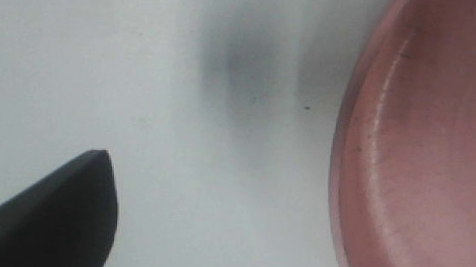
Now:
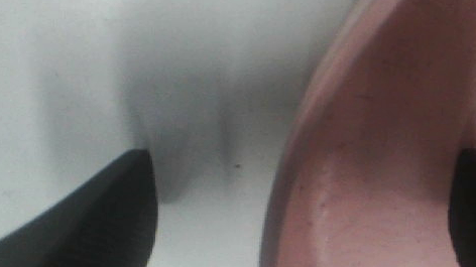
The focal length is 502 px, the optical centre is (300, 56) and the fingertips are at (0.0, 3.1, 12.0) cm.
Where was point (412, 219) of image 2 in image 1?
[433, 155]
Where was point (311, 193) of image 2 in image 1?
[365, 121]
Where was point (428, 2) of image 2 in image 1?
out of view
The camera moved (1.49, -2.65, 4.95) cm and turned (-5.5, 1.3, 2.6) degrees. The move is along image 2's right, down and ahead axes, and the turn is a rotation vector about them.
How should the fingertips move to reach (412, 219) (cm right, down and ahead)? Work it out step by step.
Same point in image 1: (433, 155)
Lens distortion: small
Without the rotation = (433, 155) rotated by (5.5, -1.3, -2.6) degrees = (422, 100)
Disparity in y = 100 - 219 = -119 px
Pixels from centre = 100 - 56 = 44 px
Depth = (focal length * move down - pixels from centre * move ahead) / disparity = (502 * (-2.65) - 44 * 4.95) / (-119) = (-1330.3 - 217.8) / (-119) = -1548.1 / (-119) = 13.0 cm
Right of the camera = (x - centre x) * depth / focal length = (412 - 300) * 13.0 / 502 = 2.9 cm
Down from the camera = (y - centre y) * depth / focal length = (219 - 56) * 13.0 / 502 = 4.2 cm
Offset = (right, down, depth) - fingertips = (2.9, 4.2, 13.0) - (0.0, 3.1, 12.0) = (2.9, 1.1, 1.0) cm
Between the fingers? maybe
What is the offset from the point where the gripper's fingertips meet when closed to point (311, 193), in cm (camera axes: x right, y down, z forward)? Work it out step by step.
Same point in image 1: (365, 121)
Lens distortion: small
Without the rotation = (365, 121) rotated by (5.5, -1.3, -2.6) degrees = (355, 70)
Disparity in y = 70 - 193 = -123 px
Pixels from centre = 70 - 56 = 14 px
Depth = (focal length * move down - pixels from centre * move ahead) / disparity = (502 * (-2.65) - 14 * 4.95) / (-123) = (-1330.3 - 69.3) / (-123) = -1399.6 / (-123) = 11.4 cm
Right of the camera = (x - centre x) * depth / focal length = (311 - 300) * 11.4 / 502 = 0.2 cm
Down from the camera = (y - centre y) * depth / focal length = (193 - 56) * 11.4 / 502 = 3.1 cm
Offset = (right, down, depth) - fingertips = (0.2, 3.1, 11.4) - (0.0, 3.1, 12.0) = (0.2, 0.0, -0.6) cm
Between the fingers? yes
